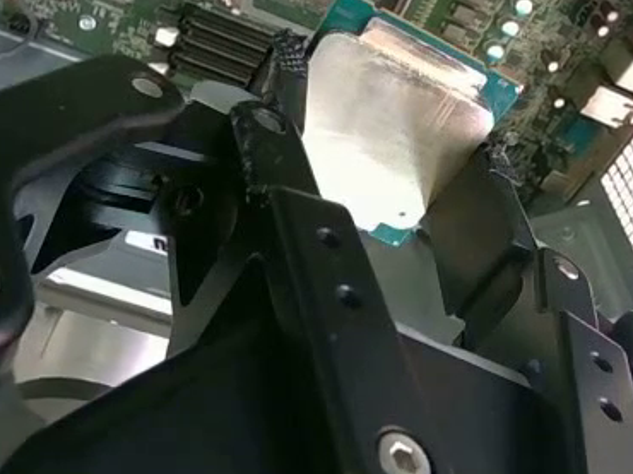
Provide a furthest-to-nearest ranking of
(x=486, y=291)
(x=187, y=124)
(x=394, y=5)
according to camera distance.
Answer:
(x=394, y=5) > (x=486, y=291) > (x=187, y=124)

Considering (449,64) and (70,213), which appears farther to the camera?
(449,64)

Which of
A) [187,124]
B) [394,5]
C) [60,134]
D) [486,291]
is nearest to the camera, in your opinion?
[60,134]

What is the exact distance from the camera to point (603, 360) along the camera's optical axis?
94 mm

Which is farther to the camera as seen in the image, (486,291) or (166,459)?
(486,291)

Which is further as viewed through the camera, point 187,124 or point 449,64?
point 449,64

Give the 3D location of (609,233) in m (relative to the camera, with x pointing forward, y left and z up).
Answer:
(0.315, -0.137, 0.002)

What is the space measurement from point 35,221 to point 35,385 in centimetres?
35.9

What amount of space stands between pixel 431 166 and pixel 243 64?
0.710 ft

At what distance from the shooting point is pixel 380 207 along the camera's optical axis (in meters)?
0.152

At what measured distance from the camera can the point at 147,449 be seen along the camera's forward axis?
2.48 inches

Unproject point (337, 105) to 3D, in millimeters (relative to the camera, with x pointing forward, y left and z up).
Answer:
(138, -4, 27)

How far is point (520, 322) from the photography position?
107mm

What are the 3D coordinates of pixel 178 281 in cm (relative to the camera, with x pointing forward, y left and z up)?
(10.7, 2.1, -0.7)

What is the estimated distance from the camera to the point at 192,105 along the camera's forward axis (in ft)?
0.365

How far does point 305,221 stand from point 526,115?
29.7 cm

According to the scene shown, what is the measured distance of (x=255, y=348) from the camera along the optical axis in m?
0.077

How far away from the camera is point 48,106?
87mm

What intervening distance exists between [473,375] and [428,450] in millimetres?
23

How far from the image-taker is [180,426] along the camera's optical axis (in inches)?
2.60

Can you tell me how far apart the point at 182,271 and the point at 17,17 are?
0.280 meters

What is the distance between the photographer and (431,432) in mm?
68

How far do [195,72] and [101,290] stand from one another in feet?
0.477
